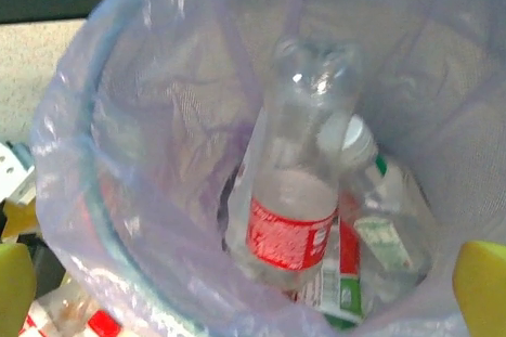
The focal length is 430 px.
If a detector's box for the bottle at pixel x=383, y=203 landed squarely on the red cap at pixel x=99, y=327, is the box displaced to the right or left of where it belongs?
left
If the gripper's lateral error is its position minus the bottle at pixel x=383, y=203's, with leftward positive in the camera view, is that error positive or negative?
positive
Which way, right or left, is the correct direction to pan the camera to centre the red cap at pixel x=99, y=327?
left
